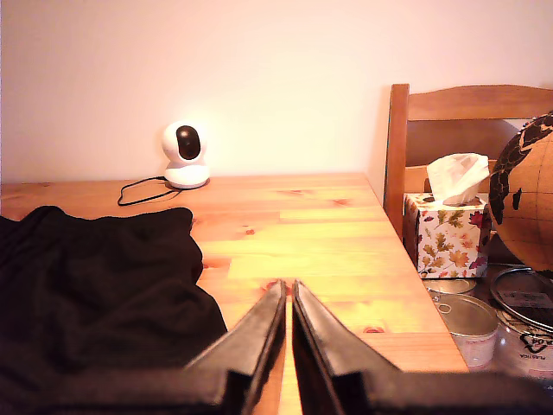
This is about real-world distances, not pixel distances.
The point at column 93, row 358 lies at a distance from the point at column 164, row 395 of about 34 centimetres.
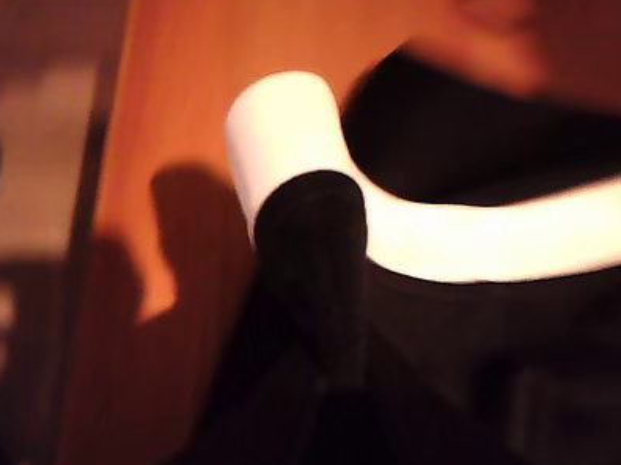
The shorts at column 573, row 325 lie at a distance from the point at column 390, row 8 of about 17 centimetres.
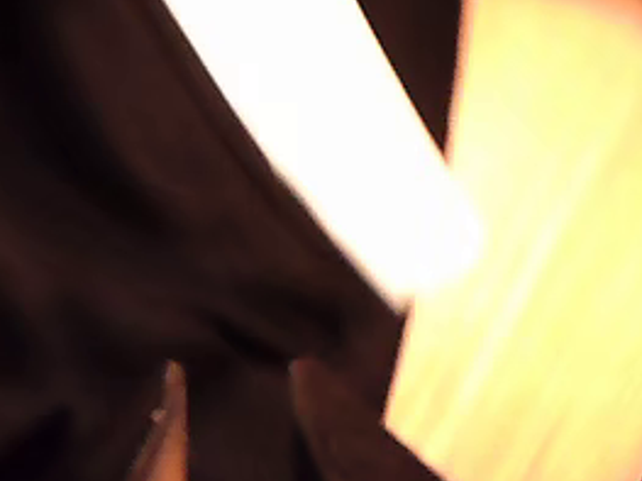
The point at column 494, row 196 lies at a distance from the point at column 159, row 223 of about 9 centimetres.
